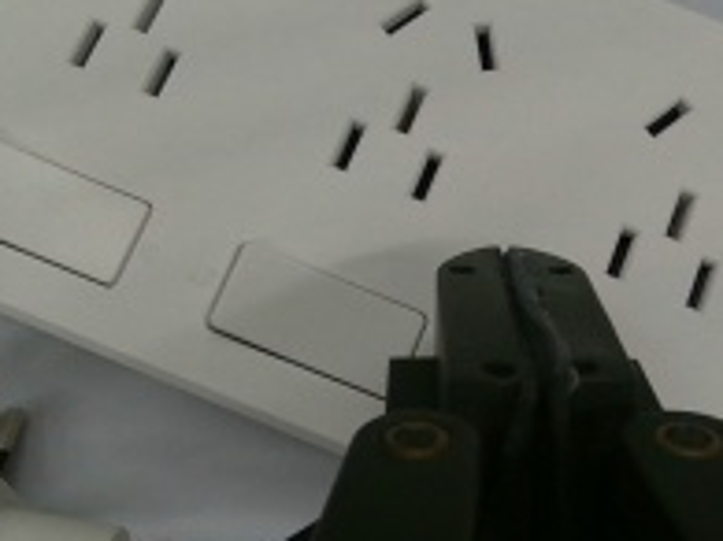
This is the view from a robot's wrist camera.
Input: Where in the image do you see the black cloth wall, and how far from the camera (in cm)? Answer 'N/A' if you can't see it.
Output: N/A
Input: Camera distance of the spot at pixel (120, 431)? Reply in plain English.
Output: The spot at pixel (120, 431) sits 14.0 centimeters from the camera.
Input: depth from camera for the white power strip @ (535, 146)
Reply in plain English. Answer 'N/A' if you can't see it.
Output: Measured from the camera, the white power strip @ (535, 146) is 12.2 centimeters away.
